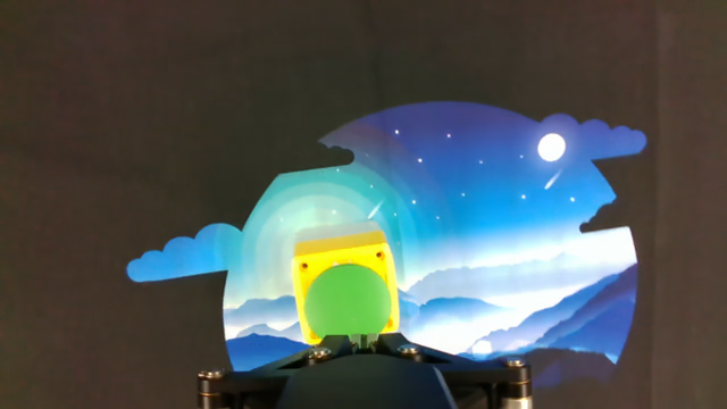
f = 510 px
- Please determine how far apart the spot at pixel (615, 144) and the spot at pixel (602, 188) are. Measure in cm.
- 3.7 cm
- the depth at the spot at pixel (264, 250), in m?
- 0.422 m
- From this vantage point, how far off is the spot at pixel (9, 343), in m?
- 0.420 m
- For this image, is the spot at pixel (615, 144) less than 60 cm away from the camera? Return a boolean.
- True
